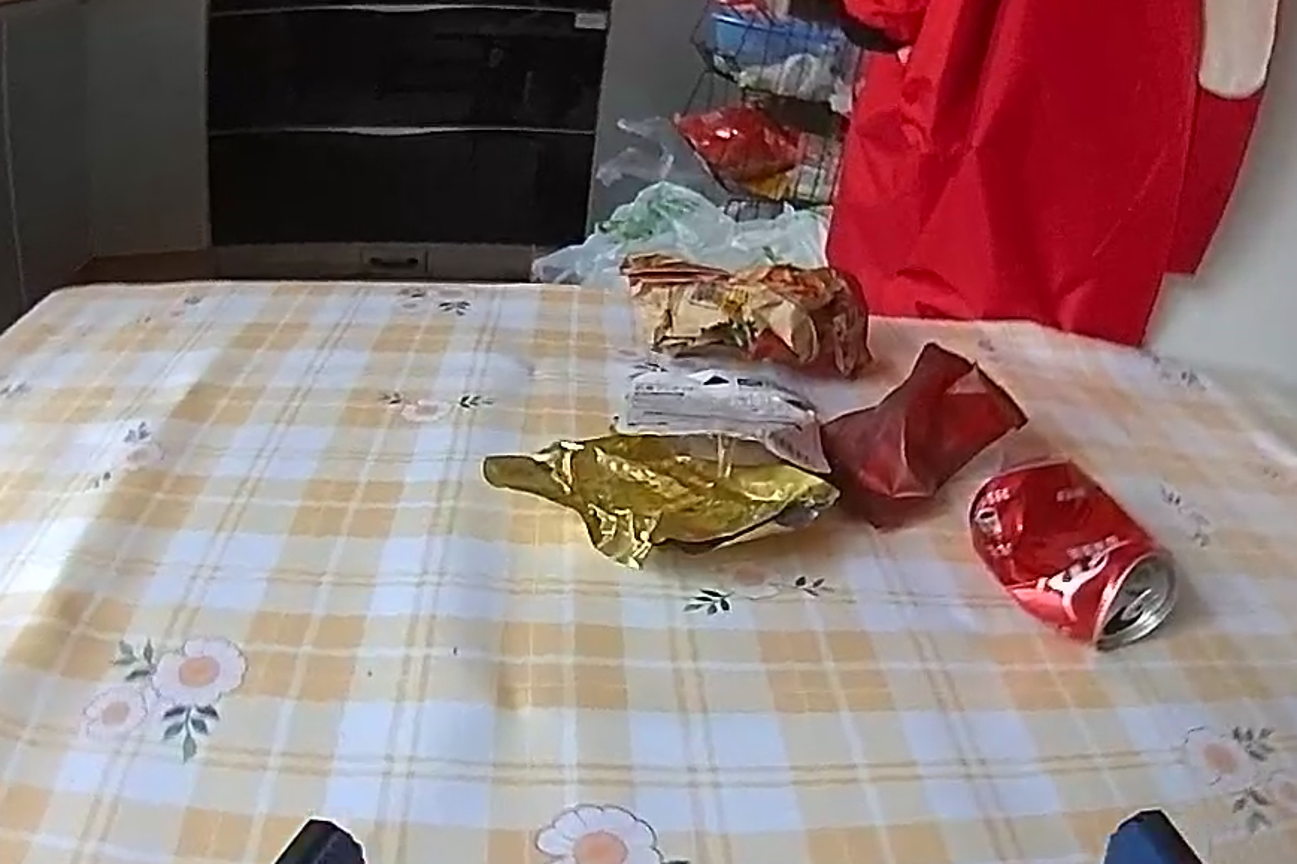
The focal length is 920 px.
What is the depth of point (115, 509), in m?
0.381
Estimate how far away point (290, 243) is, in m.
1.879
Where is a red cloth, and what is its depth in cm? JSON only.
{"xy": [1045, 163], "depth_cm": 66.4}
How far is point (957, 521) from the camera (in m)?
0.483
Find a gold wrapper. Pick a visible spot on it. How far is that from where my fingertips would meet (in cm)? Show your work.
Where the fingertips would meet: pixel (726, 798), depth ~ 13.1 cm
Gold wrapper: pixel (697, 493), depth ~ 42.8 cm
Forward = object depth - fingertip depth = 42.8 - 13.1 = 29.7 cm
Right of the fingertips ~ -1.4 cm
Down from the fingertips ~ -6.6 cm
Straight-line distance = sqrt(forward**2 + right**2 + down**2) = sqrt(29.7**2 + (-1.4)**2 + (-6.6)**2) = 30.5 cm
